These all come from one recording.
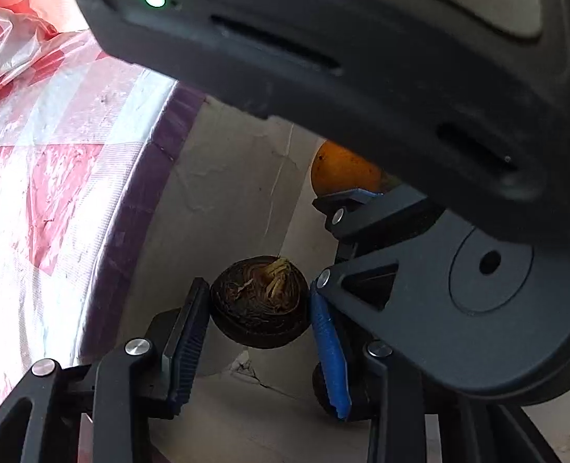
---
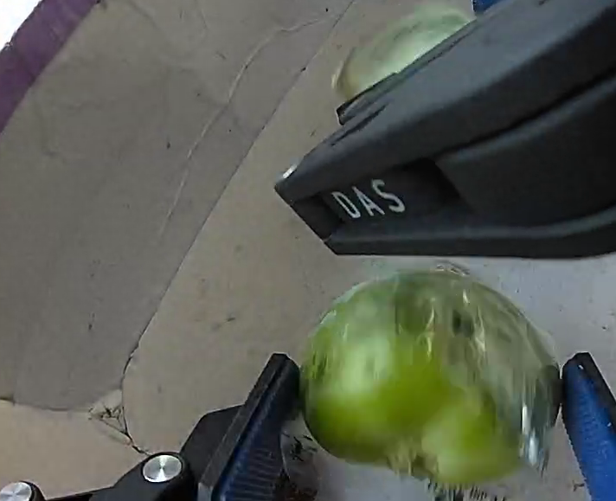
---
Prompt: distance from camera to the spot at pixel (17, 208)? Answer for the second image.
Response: 0.127 meters

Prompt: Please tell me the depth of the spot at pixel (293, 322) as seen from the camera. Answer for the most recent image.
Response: 0.189 meters

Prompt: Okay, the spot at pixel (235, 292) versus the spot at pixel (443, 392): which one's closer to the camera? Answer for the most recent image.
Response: the spot at pixel (443, 392)

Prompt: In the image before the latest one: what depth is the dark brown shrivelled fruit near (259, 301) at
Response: 0.114 meters

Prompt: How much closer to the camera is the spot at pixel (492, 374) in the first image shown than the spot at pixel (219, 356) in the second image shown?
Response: 0.160 meters

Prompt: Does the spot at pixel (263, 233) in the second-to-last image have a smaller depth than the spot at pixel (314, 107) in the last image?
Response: yes

